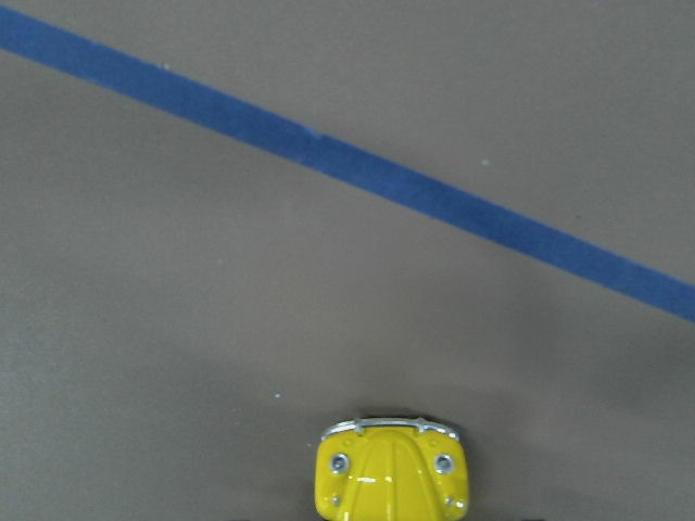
<question>Depth estimate for point (266, 281), please. Round it. Answer in a sentence.</question>
<answer>Its depth is about 0.15 m.</answer>
<question>Depth estimate for point (320, 253), please. Round it. Answer in a sentence.</question>
<answer>Its depth is about 0.14 m.</answer>
<question>Depth estimate for point (674, 323), please. Round it. Answer in a sentence.</question>
<answer>Its depth is about 0.15 m.</answer>
<question>Depth estimate for point (330, 502), please. Round it. Answer in a sentence.</question>
<answer>Its depth is about 0.15 m.</answer>
<question>Depth estimate for point (257, 193), please. Round it. Answer in a sentence.</question>
<answer>Its depth is about 0.14 m.</answer>
